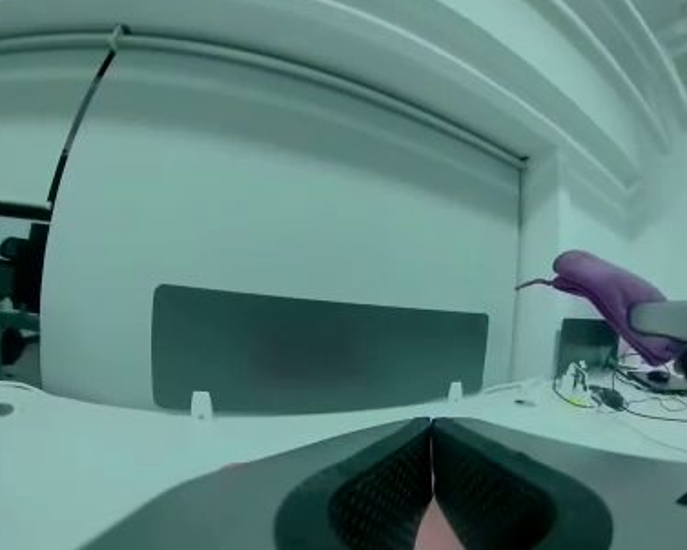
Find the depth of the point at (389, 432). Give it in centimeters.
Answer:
The point at (389, 432) sits about 9.2cm away.
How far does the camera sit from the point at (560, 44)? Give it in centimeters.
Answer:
Looks like 87.3cm.
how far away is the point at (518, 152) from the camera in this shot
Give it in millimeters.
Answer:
About 1070mm.
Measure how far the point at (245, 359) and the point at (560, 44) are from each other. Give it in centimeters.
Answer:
~185.3cm
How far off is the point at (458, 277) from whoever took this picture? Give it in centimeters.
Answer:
99.5cm.
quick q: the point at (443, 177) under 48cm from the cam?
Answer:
no
